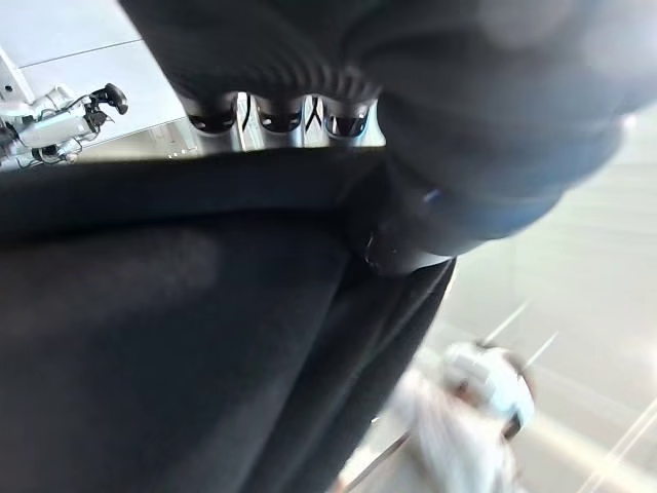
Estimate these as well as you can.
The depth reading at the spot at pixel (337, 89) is 8.2 cm.
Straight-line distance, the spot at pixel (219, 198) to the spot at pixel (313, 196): 3.0 cm.
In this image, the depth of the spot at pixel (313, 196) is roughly 10.8 cm.
